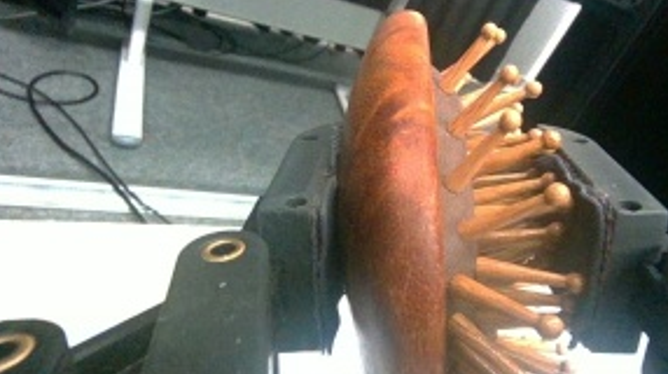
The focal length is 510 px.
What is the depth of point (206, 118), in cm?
153.2
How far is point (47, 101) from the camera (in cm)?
132.1
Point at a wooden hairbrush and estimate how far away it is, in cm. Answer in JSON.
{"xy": [423, 286], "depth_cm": 7.4}
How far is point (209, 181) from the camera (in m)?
1.335
